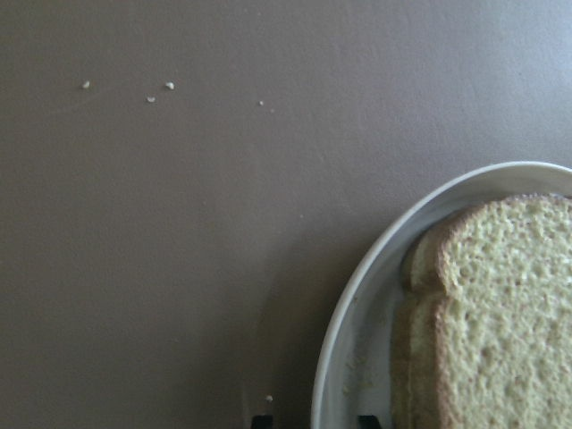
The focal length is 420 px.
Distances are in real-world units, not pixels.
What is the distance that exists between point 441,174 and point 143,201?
0.434 ft

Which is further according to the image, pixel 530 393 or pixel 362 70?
pixel 362 70

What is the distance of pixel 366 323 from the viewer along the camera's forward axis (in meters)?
0.17

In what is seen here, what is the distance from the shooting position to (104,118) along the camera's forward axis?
0.15 m

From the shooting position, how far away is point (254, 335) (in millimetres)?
164

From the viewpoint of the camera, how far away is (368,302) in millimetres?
172

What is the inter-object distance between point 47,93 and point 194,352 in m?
0.11

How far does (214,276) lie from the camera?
159mm

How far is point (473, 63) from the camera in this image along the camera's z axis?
20.1cm

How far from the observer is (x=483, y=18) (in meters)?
0.20

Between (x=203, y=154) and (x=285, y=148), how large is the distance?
0.03 metres

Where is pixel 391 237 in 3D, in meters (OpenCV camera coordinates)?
(0.044, 0.009, 0.176)

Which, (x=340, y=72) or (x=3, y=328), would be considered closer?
(x=3, y=328)

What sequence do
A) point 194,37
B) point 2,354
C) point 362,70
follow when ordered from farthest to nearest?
1. point 362,70
2. point 194,37
3. point 2,354

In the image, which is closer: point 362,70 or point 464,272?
point 464,272

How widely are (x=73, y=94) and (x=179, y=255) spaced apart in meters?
0.07

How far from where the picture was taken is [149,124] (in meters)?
0.15

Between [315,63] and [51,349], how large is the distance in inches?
5.77

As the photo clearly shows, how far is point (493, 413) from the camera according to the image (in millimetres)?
143

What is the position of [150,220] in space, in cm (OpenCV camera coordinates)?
(-5.0, 0.1, 15.2)

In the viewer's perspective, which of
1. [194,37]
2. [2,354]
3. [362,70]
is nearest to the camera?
[2,354]

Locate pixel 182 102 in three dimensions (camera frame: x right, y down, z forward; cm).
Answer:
(-3.9, -4.3, 15.6)
